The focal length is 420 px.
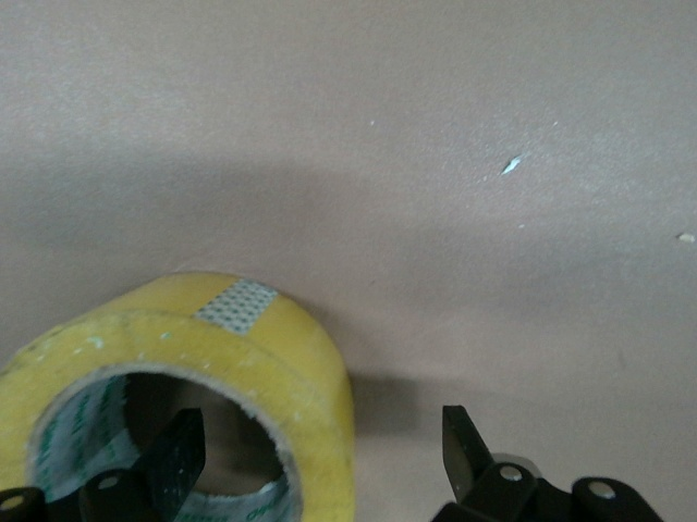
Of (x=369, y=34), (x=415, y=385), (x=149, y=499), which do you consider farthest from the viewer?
(x=415, y=385)

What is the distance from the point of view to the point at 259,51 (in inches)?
5.60

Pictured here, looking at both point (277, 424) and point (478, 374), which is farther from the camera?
point (478, 374)

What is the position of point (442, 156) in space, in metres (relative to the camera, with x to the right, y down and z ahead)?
(0.032, -0.038, 0.148)

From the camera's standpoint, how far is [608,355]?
160mm

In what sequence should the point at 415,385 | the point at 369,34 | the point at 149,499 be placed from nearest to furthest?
1. the point at 149,499
2. the point at 369,34
3. the point at 415,385

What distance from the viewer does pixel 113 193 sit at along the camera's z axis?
0.492 ft

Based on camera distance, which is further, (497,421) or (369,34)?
(497,421)

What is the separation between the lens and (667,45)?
0.142 metres

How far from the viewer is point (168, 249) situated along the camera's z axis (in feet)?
0.503

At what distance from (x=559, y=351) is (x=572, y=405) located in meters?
0.023

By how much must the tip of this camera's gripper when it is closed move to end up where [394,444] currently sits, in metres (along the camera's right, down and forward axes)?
(0.028, 0.012, 0.002)

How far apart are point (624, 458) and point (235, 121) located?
0.197m

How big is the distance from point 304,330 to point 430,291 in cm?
4.9

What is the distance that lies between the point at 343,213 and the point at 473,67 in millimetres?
67

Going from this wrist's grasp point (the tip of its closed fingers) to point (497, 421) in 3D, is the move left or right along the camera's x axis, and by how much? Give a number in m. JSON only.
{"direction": "right", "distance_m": 0.068}

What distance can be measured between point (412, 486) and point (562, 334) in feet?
0.278

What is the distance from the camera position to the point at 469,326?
0.519 ft

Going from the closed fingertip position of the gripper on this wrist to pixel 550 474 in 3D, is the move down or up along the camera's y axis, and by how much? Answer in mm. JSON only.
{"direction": "down", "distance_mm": 26}

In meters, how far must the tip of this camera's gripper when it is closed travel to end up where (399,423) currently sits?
0.030

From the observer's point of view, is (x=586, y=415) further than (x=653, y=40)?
Yes

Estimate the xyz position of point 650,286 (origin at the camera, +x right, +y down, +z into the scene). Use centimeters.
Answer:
(11.2, 0.9, 15.6)

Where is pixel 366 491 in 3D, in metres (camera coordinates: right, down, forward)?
(0.006, 0.092, 0.169)

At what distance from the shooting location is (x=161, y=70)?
0.143m

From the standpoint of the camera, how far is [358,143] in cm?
14.8

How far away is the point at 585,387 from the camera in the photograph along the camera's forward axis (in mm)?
162

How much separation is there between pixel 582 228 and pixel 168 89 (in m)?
0.155
